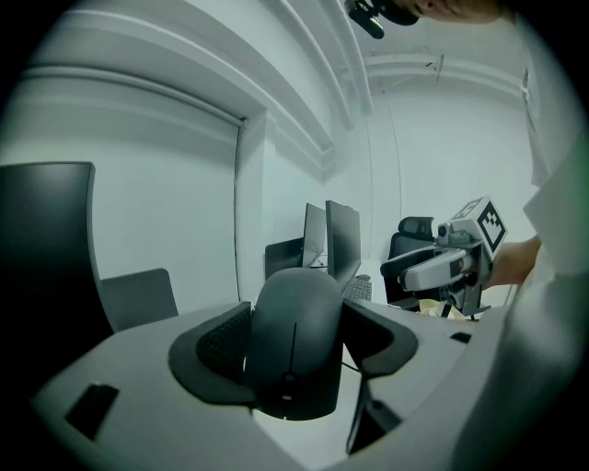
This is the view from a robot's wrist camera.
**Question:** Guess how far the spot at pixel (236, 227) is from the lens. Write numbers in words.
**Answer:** eighty-one centimetres

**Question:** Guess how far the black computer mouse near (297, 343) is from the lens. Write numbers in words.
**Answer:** eight centimetres

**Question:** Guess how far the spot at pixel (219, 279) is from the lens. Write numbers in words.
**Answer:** seventy-two centimetres

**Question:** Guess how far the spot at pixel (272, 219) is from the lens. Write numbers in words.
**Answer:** seventy-seven centimetres

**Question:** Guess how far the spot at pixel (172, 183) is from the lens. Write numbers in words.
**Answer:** forty-seven centimetres

